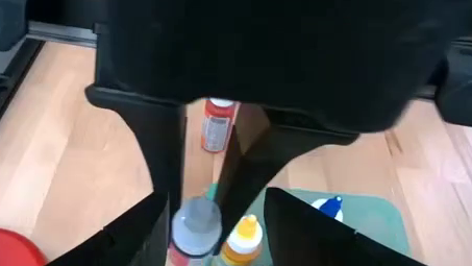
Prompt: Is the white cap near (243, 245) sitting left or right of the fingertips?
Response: right

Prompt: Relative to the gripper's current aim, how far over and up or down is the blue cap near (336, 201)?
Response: 4.2 inches to the right, 3.2 inches down

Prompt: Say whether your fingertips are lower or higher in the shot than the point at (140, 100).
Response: lower

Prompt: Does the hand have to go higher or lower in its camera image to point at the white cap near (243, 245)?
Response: down

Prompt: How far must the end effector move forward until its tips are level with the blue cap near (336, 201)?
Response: 5.4 inches

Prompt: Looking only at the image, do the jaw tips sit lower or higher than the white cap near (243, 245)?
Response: higher

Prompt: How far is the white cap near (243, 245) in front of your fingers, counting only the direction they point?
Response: 4.8 inches

